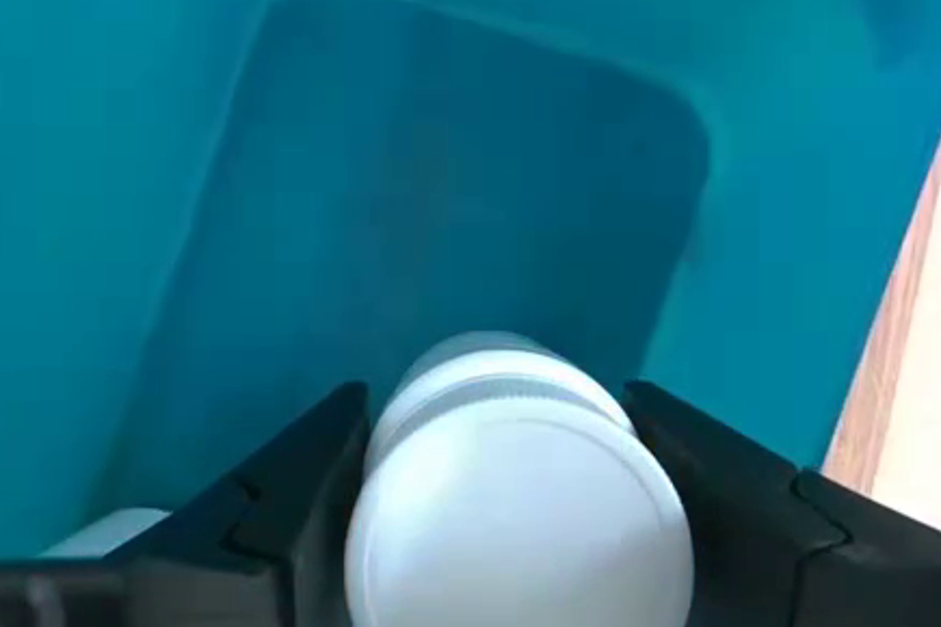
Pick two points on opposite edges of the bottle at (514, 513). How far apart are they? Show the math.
Actual span: about 3.5 cm
Endpoints: (353, 513), (684, 513)
Span in pixels = 684 - 353 = 331 px
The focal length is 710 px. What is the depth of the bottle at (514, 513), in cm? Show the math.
Distance from the camera = focal length * actual span / span in pixels = 710 * 3.5 / 331 = 7.5 cm
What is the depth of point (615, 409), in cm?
8.5
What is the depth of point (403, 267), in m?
0.160
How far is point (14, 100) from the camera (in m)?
0.104
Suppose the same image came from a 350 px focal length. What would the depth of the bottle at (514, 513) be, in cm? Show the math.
Distance from the camera = focal length * actual span / span in pixels = 350 * 3.5 / 331 = 3.7 cm
